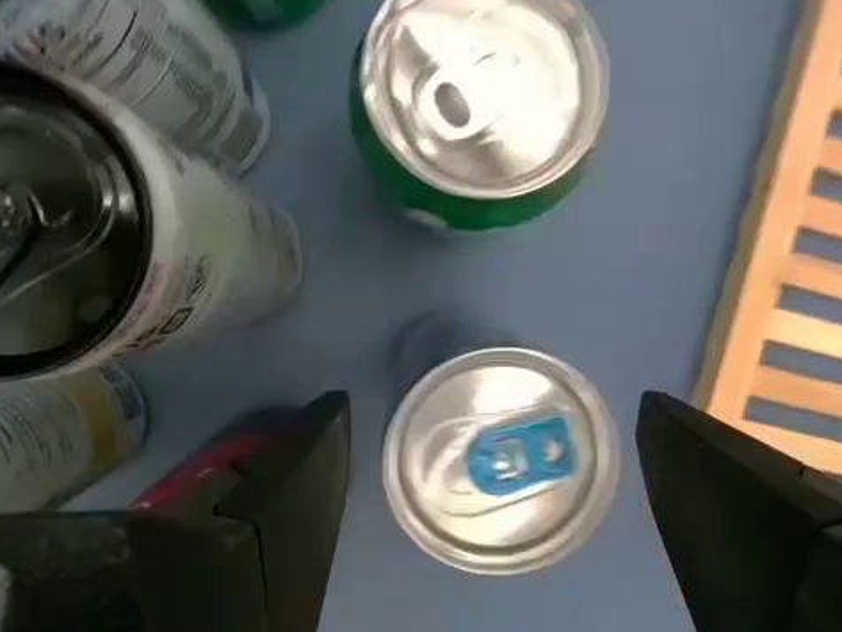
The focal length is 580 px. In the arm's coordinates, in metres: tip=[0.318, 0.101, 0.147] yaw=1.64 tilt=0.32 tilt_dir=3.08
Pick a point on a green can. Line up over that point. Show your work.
Green can: at (481, 104)
Where the gripper would land: (459, 350)
Error right in the image ≈ -0.003 m
Error up in the image ≈ 0.065 m
Image right, in the arm's axes = (cos(yaw), sin(yaw)) = (cos(1.64), sin(1.64)) = (-0.069, 0.998)
Image up, in the arm's axes = (-sin(yaw), cos(yaw)) = (-0.998, -0.069)
Move = error right · image right + error up · image up = -0.003 · (-0.069, 0.998) + 0.065 · (-0.998, -0.069) = (-0.065, -0.007) m
New position = tip + move = (0.318, 0.101) + (-0.065, -0.007) = (0.253, 0.094) m
Distance to move = √((-0.065)² + (-0.007)²) = 0.065 m
Lined up to begin with (within 0.02 m)? 0.065 ≥ 0.02, so no
